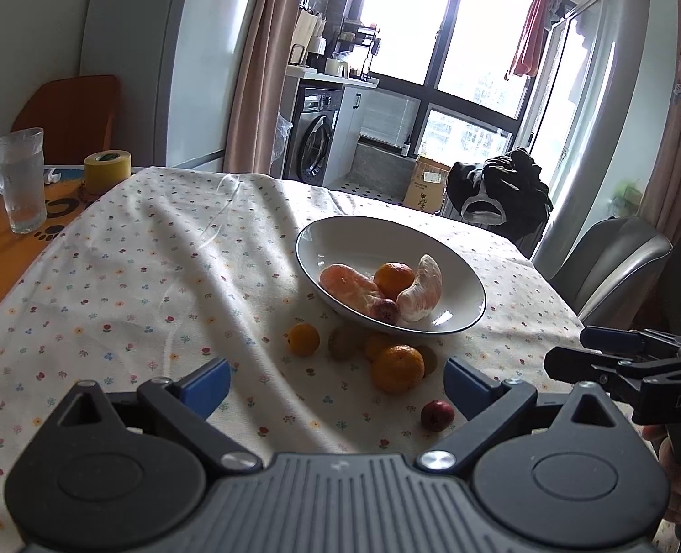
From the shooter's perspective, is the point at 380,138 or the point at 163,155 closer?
the point at 163,155

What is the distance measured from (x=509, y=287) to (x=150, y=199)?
1.725 ft

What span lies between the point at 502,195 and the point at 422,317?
3.497 feet

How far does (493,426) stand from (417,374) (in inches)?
7.00

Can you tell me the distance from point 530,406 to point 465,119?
2921mm

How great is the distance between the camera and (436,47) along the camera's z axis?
2.228 metres

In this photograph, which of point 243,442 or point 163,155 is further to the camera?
point 163,155

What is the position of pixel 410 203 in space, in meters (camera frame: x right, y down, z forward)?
(0.542, -0.564, 2.563)

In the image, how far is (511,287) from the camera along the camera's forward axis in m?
0.447

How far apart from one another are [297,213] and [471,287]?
0.245 meters

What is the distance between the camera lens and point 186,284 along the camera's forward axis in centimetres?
29.6

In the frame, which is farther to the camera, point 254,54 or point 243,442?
point 254,54

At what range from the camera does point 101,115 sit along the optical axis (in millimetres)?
745

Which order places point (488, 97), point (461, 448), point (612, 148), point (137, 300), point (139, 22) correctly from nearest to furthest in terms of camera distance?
point (461, 448) < point (137, 300) < point (139, 22) < point (612, 148) < point (488, 97)

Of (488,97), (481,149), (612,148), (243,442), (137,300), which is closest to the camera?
(243,442)

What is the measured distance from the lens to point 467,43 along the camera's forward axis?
2.108 meters

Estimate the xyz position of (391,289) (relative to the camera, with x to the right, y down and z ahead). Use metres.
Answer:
(0.049, 0.013, 0.323)

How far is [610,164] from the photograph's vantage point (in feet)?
3.208

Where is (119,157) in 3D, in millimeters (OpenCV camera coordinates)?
(-339, -185, 420)

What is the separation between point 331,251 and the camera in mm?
382

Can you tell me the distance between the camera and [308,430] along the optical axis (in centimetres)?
20.9

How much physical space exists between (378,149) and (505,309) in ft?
8.512

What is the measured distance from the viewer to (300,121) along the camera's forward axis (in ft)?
5.334
